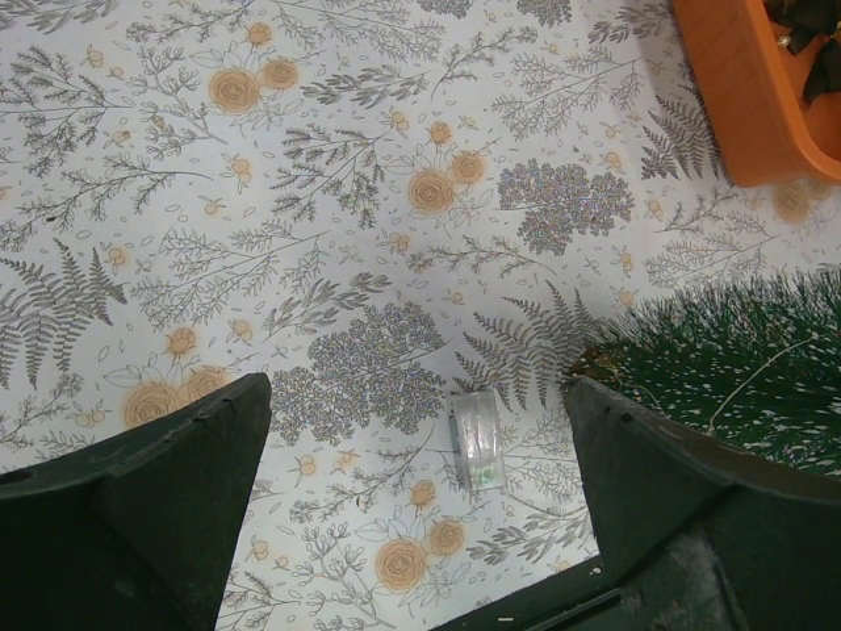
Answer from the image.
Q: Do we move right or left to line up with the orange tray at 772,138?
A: right
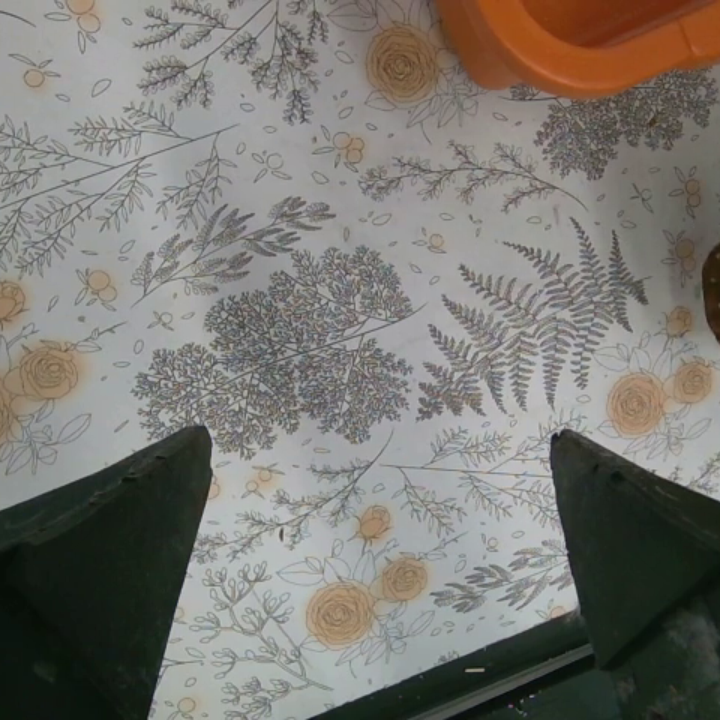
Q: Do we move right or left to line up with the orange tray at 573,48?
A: right
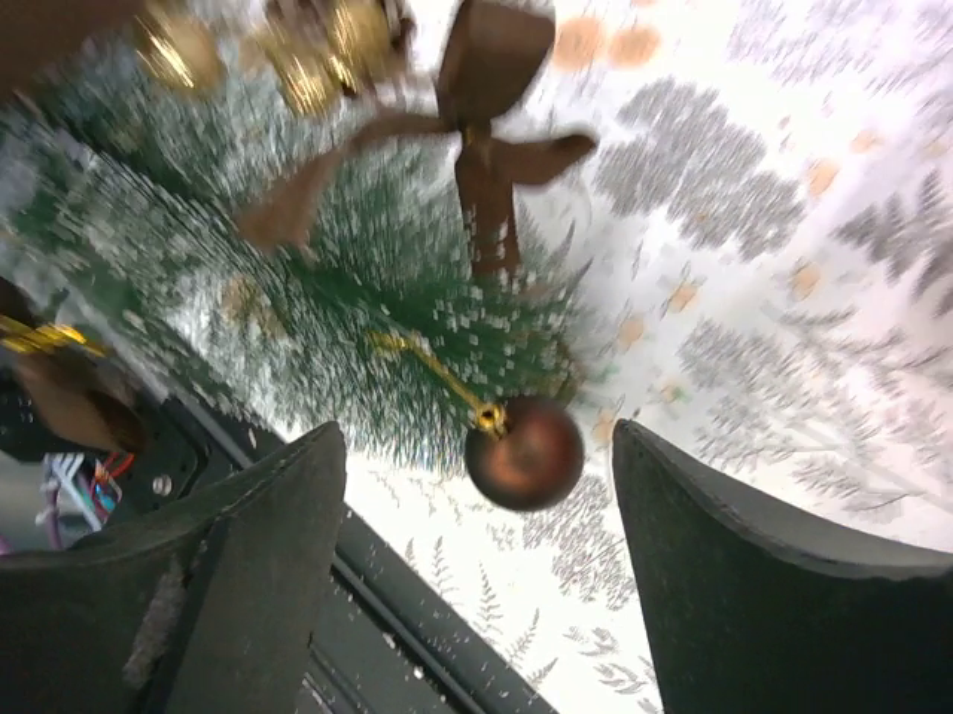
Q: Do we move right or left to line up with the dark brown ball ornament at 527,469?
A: right
